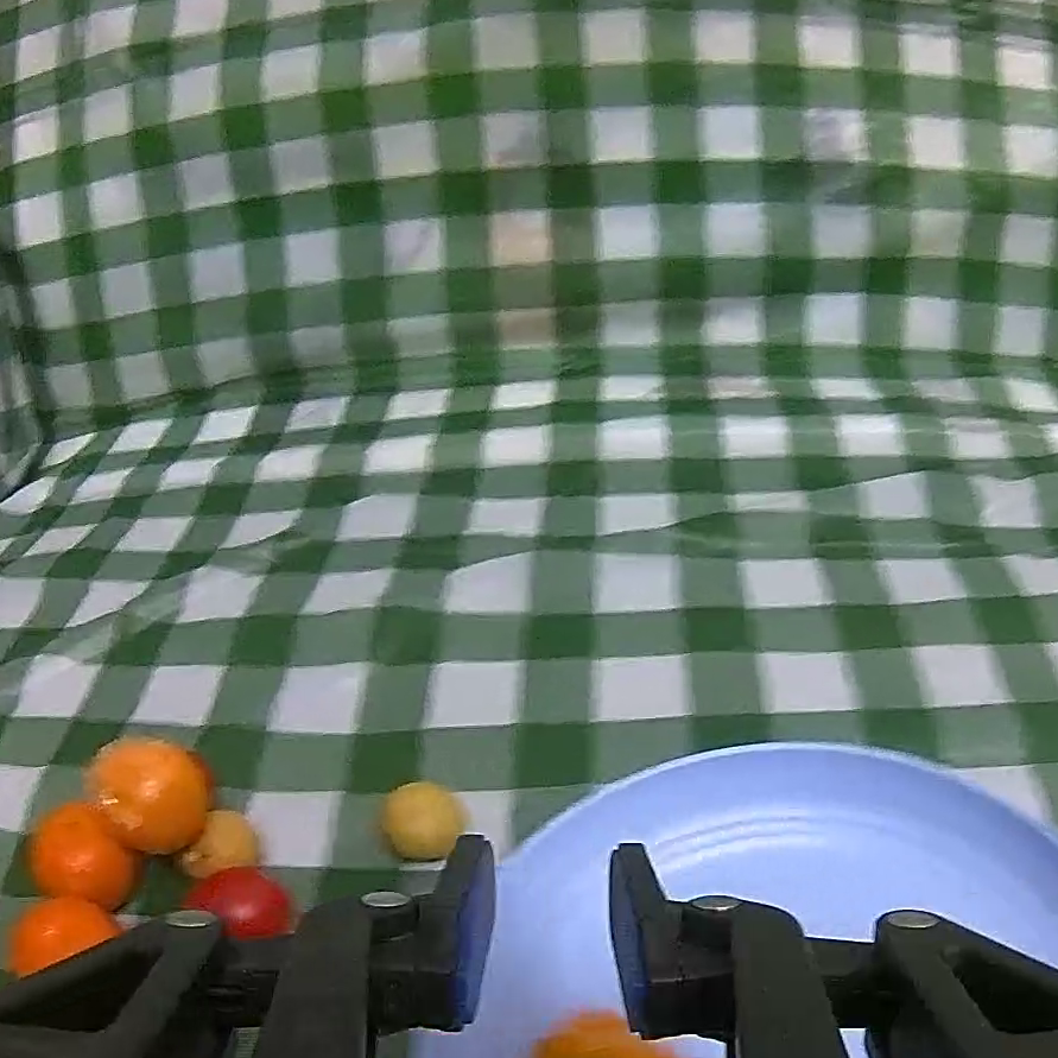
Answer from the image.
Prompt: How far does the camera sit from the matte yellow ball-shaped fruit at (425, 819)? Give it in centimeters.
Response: The depth is 28.0 centimeters.

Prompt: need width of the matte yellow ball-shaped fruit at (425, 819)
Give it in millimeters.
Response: 28 millimeters wide.

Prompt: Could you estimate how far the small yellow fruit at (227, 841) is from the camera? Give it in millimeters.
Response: The camera is 270 millimeters from the small yellow fruit at (227, 841).

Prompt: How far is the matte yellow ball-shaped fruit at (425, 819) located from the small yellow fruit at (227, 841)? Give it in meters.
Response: I get 0.066 meters.

